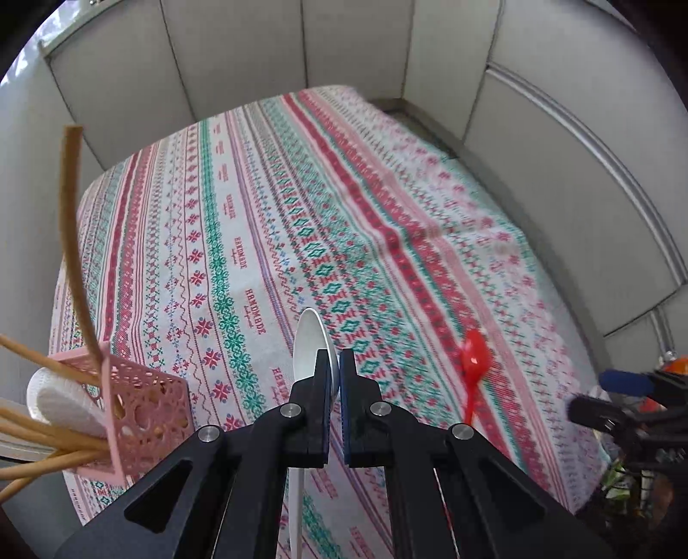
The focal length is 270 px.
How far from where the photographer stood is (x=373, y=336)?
209mm

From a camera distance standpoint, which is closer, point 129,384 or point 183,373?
point 129,384

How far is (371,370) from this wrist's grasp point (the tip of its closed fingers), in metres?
0.077

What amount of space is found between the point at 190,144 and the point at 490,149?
787mm

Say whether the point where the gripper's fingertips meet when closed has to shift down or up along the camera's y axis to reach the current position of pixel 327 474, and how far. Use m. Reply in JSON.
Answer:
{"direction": "down", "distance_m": 0.102}

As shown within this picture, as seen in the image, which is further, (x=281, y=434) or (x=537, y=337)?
(x=537, y=337)

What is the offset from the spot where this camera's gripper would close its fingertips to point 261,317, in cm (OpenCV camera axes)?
(-6.2, -1.2, 8.3)

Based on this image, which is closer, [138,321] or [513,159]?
[138,321]

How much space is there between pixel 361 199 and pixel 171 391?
25.9 cm

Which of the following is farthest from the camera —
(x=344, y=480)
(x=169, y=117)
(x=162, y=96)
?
(x=169, y=117)

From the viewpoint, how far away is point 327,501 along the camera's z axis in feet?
0.499

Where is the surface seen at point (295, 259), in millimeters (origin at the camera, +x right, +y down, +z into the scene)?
(-37, -28, 234)

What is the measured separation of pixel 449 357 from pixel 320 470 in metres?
0.136

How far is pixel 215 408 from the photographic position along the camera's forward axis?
180 millimetres

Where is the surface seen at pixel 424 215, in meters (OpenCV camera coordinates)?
(0.093, -0.079, 0.261)

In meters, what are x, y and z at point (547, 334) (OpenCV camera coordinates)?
(0.215, 0.045, 0.204)

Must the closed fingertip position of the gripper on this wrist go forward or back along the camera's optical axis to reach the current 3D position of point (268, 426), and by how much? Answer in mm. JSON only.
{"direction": "back", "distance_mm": 60}

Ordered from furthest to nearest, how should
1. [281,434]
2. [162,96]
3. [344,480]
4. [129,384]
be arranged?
[162,96], [344,480], [129,384], [281,434]

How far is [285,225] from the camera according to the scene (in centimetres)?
26.2

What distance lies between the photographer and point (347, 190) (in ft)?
0.922

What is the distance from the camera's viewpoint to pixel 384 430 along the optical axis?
7.3 cm

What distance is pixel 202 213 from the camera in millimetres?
275

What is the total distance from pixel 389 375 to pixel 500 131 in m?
0.763

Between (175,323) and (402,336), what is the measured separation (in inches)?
7.92

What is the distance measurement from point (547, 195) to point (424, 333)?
62.8 cm

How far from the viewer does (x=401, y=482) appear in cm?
4.9

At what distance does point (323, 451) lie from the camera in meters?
0.067
